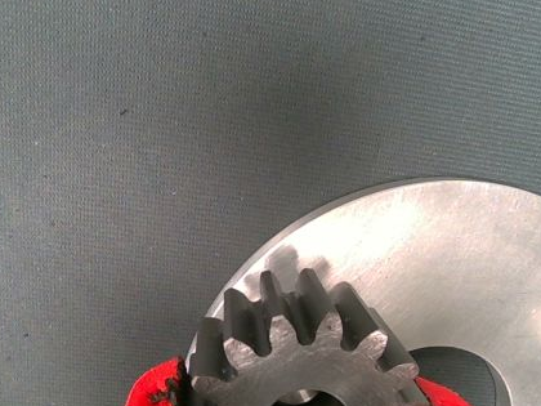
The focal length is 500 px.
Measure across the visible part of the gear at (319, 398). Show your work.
Real span ≈ 3.8 cm
Endpoints: (195, 393), (424, 404)
Span in pixels = √((424 − 195)² + (404 − 393)²) = 229 px
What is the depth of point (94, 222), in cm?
11.8
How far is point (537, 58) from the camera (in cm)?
11.9
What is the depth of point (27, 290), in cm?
12.0
